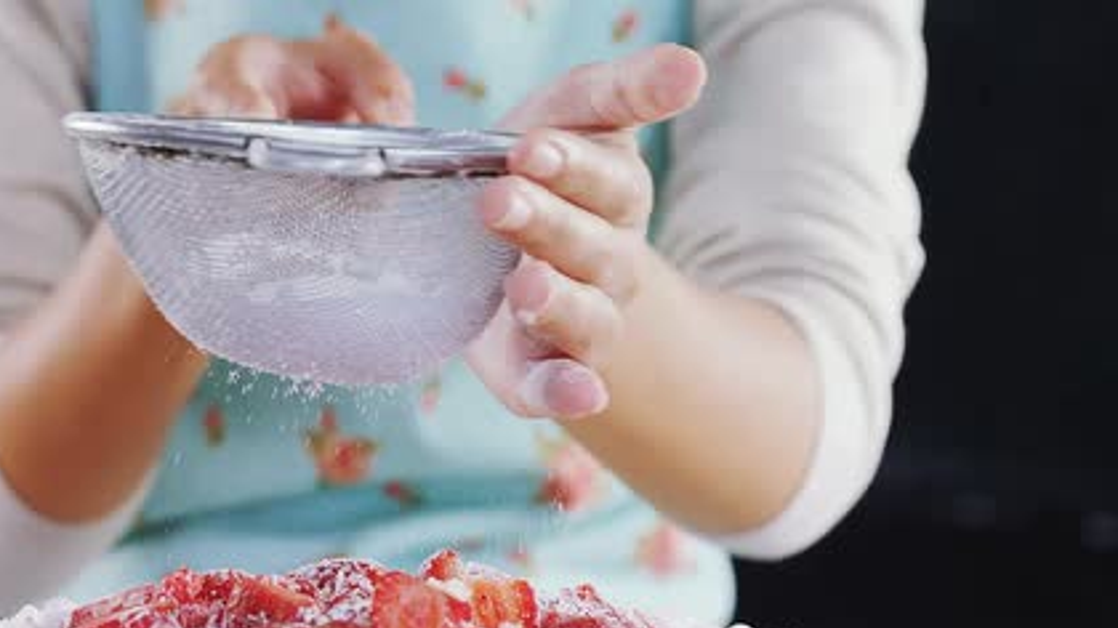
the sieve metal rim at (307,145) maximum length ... 13cm
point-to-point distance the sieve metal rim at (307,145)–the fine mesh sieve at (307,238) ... 6cm
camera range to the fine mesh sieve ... 118cm
